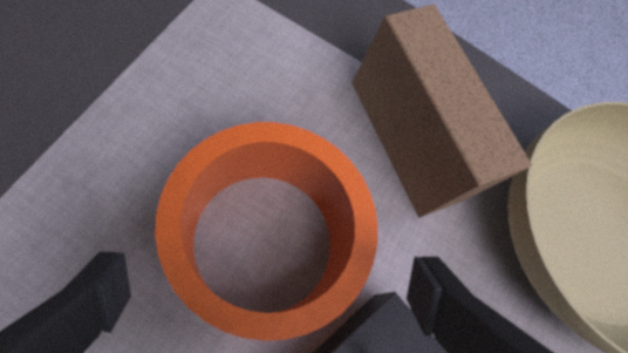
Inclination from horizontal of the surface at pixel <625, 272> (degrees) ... 0
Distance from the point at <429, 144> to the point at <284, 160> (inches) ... 2.9
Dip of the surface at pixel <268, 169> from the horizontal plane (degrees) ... 90
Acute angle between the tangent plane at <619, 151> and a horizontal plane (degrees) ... 41
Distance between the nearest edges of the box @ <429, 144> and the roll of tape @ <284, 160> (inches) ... 1.7
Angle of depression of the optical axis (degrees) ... 66
